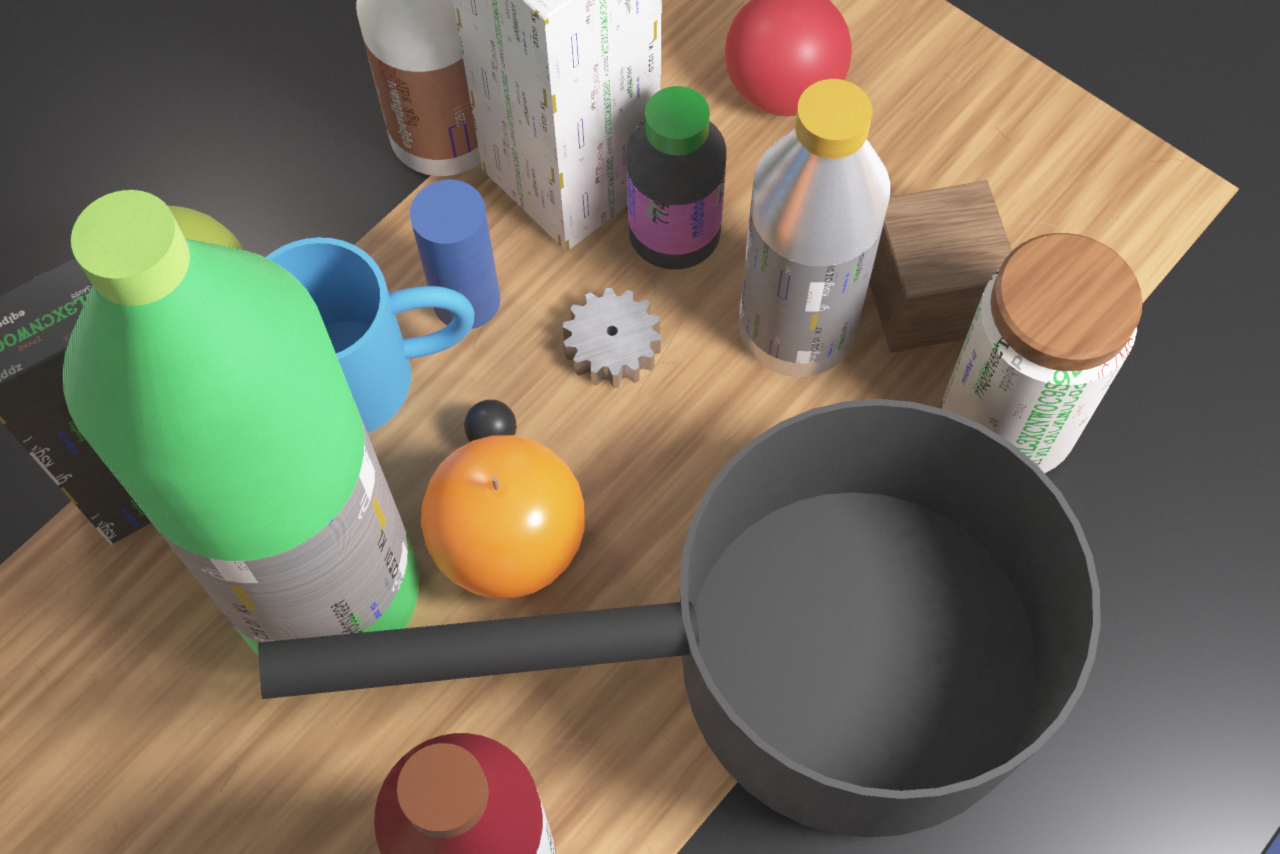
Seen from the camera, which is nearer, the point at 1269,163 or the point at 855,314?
the point at 855,314

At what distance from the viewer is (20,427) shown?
24.77 inches

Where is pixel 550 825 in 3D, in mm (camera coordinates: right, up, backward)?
(-39, -175, -688)

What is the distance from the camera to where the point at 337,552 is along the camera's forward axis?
606mm

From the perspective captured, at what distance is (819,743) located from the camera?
27.52 inches

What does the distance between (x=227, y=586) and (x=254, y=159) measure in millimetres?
314

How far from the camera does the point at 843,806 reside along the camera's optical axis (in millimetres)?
628

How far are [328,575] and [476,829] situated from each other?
125mm

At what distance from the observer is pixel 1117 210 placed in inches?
32.30

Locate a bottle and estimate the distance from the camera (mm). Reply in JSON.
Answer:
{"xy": [461, 801], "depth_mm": 532}

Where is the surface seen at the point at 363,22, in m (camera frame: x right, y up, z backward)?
(-0.132, 0.192, -0.744)

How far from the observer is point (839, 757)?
696mm

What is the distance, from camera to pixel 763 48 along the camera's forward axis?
2.607ft

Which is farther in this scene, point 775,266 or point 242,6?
point 242,6

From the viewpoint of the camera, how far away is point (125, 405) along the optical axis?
0.491 meters

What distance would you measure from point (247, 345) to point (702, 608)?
0.299m

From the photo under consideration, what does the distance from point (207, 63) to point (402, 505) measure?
29.3cm

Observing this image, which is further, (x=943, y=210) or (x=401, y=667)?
(x=943, y=210)
